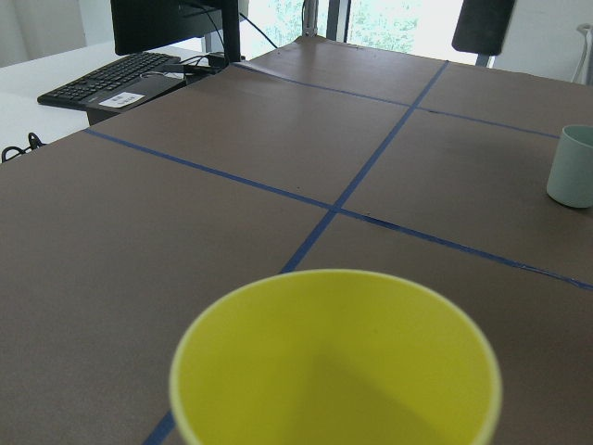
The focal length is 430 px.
The depth of the spot at pixel column 30, row 259 is 0.401 m.
A straight line from the spot at pixel column 58, row 416 to the spot at pixel column 118, row 29 would be 0.720 m long.
For the spot at pixel column 582, row 170 versus the spot at pixel column 58, row 416, closer to the camera is the spot at pixel column 58, row 416.
